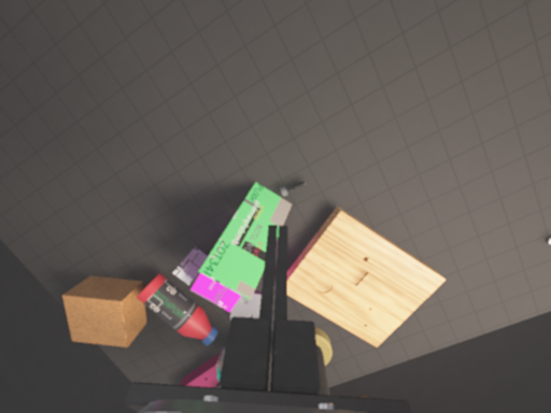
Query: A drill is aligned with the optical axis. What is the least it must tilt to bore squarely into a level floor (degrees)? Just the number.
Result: 16
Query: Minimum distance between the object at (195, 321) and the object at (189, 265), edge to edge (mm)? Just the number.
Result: 62
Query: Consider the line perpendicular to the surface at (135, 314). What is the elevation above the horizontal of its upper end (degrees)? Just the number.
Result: 0
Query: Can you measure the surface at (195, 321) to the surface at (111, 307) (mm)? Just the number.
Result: 135
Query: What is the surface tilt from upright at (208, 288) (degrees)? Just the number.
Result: 90
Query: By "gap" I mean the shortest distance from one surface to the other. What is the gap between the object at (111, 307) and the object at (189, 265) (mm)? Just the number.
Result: 116
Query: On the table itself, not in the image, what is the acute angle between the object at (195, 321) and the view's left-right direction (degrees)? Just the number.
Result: 46
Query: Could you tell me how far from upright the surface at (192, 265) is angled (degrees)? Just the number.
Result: 0
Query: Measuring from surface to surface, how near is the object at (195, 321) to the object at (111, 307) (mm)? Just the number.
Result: 10
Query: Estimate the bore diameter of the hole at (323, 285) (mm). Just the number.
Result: 29
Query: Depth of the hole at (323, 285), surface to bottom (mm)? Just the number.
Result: 3
